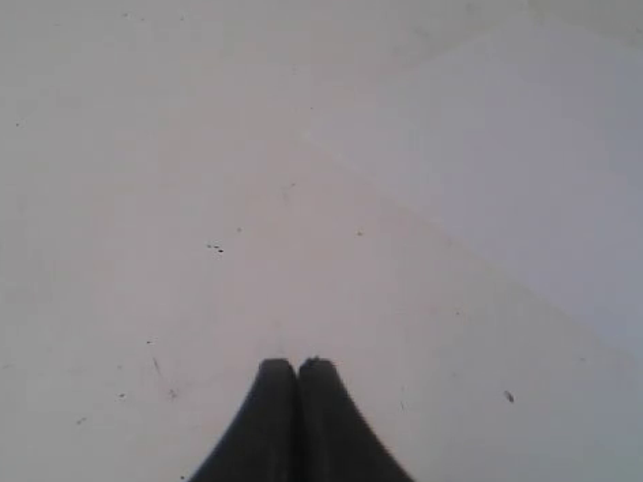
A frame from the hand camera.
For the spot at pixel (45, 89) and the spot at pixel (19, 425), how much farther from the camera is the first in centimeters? 17.5
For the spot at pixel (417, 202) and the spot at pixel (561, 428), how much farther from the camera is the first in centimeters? 9.2
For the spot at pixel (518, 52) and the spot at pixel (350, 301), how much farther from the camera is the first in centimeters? 15.1
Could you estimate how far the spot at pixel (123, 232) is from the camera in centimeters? 33.0
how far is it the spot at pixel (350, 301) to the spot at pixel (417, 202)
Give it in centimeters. 7.5
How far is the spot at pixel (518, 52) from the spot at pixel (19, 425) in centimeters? 36.7
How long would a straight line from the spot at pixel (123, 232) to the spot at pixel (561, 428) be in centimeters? 21.5
